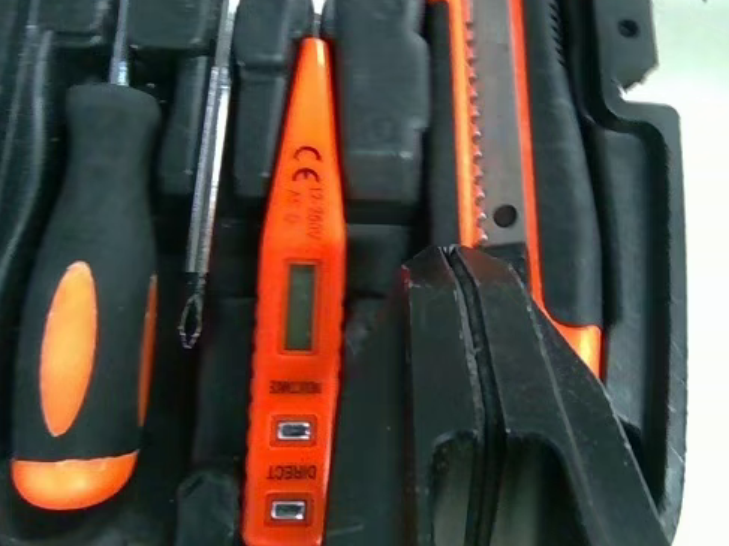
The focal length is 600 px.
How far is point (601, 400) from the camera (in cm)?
6.6
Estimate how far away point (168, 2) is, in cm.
12.7
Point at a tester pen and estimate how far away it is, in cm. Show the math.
Location: (291, 325)
Opposite edges: (259, 259), (344, 264)
Apparent size = sqrt((344 - 259)^2 + (264 - 259)^2) = 85 px
Actual size ≈ 1.7 cm
Depth = focal length * actual size / apparent size = 600 * 1.7 / 85 = 12.0 cm
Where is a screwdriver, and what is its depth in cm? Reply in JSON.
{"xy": [80, 325], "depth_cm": 10.7}
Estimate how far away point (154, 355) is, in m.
0.117
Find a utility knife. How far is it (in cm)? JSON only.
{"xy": [520, 159], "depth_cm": 12.9}
